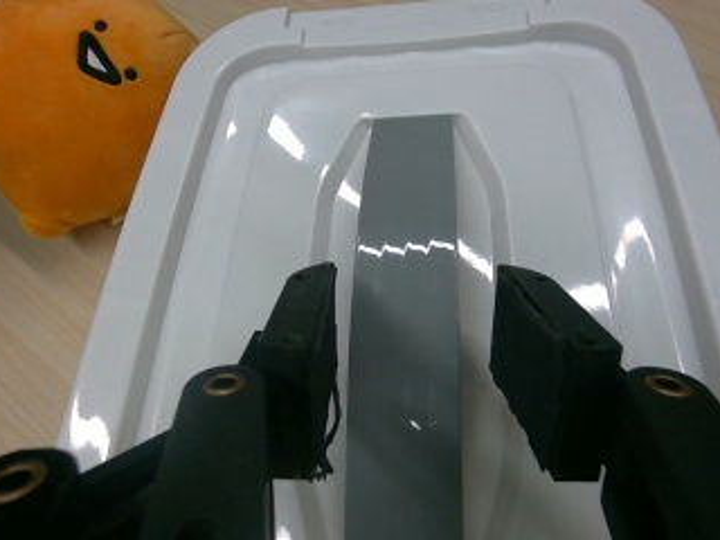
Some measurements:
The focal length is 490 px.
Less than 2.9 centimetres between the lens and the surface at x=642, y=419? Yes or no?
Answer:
no
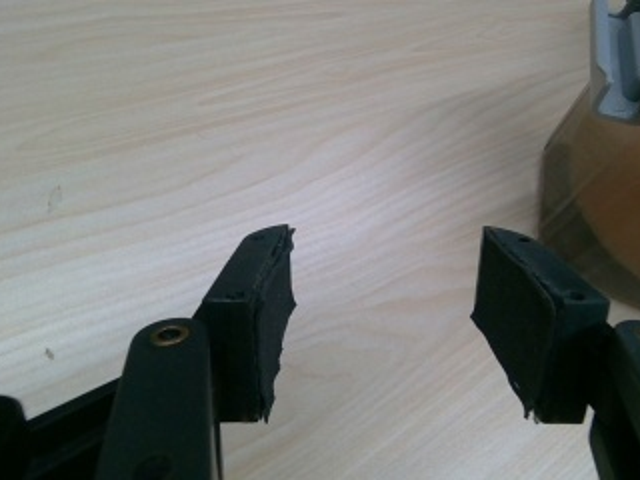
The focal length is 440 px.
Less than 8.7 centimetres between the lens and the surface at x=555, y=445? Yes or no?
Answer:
no
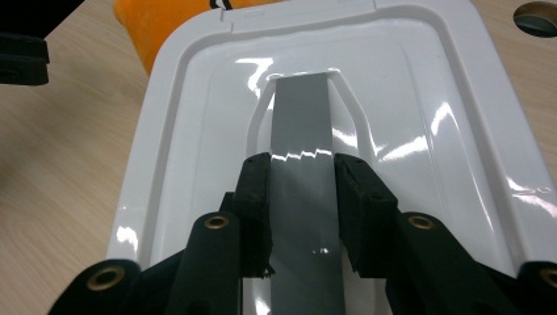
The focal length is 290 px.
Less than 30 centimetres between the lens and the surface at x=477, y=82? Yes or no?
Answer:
yes
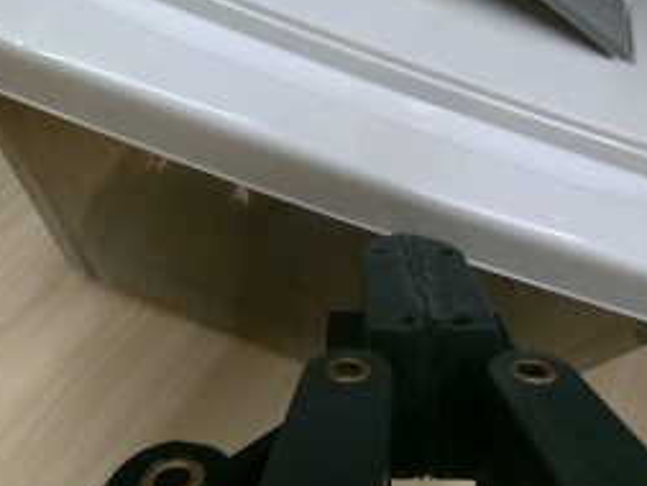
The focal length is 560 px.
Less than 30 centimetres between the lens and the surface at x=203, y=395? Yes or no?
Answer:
yes
